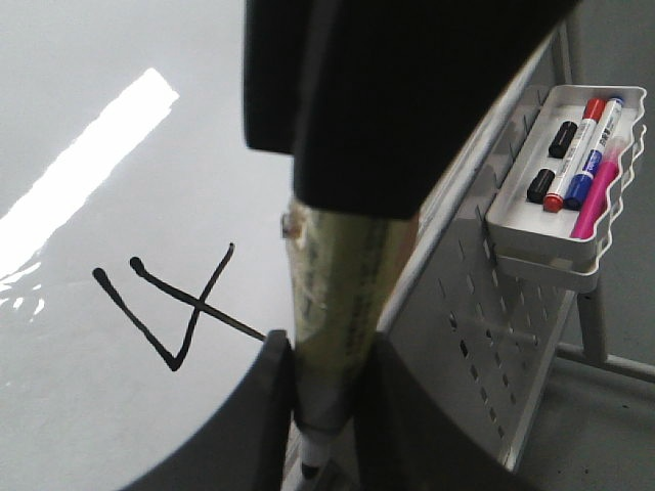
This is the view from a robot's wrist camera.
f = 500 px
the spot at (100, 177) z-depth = 225 mm
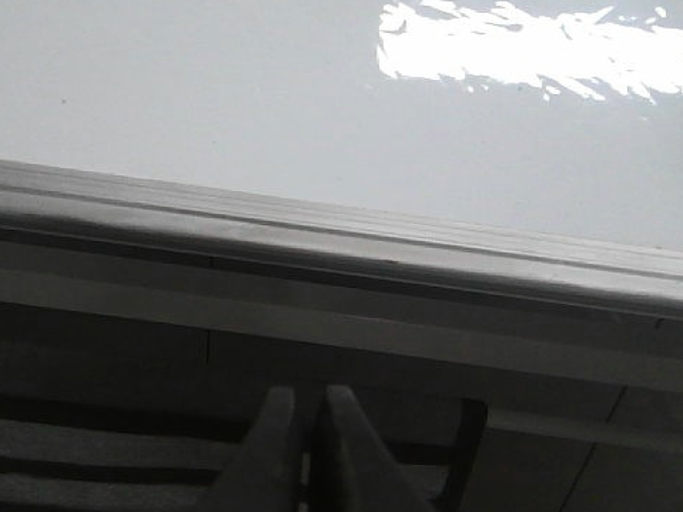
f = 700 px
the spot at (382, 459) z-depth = 90 mm
